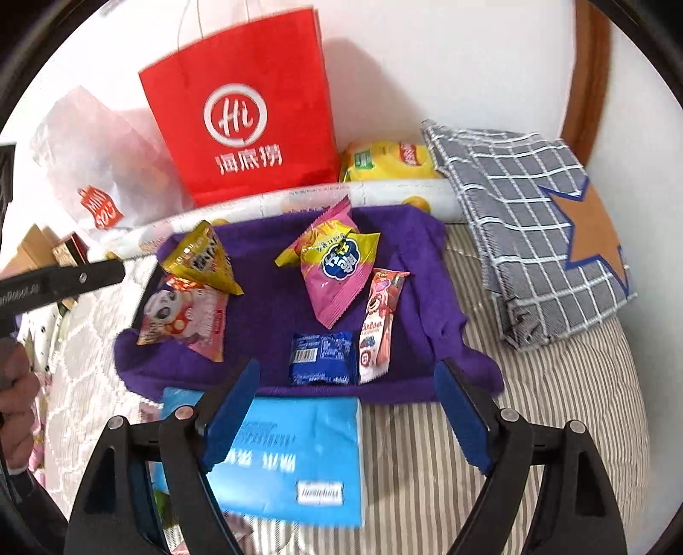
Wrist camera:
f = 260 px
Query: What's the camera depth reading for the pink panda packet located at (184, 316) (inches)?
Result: 8.5 inches from the camera.
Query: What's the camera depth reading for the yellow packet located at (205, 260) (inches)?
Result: 9.3 inches from the camera.
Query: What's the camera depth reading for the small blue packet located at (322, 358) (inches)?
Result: 8.2 inches from the camera.
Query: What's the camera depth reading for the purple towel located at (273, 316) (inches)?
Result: 10.0 inches from the camera.
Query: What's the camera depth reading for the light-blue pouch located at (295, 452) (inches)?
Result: 5.2 inches from the camera.
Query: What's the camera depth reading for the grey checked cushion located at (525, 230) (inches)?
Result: 9.8 inches from the camera.
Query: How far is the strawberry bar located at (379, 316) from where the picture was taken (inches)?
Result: Its depth is about 8.6 inches.
